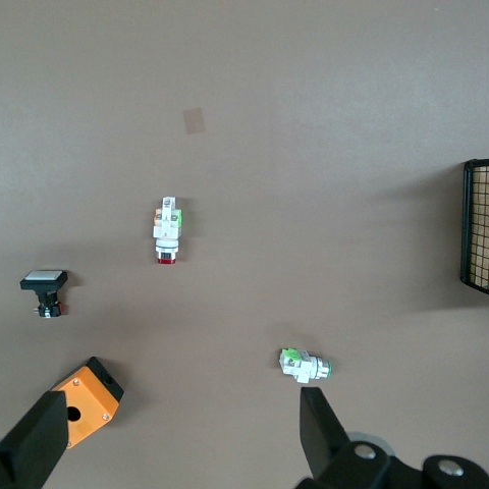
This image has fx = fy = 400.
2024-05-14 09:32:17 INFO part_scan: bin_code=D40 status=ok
### vertical distance from gripper axis to the point near (166, 231) (end-effector frame)? No need to be exact.
6 cm up

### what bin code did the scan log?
The scan logged bin code D40.

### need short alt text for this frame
Small electrical parts on a plain surface, seen from a gripper

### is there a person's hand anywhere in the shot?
No, there's no hand in view.

### What's the lateral misalignment of the point near (166, 231) relative to the jaws? No need to be exact.
4 cm to the left

### How much approach distance remains between the fingertips and the point near (166, 231)? No need to be exact.
32 cm

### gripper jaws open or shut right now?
Open

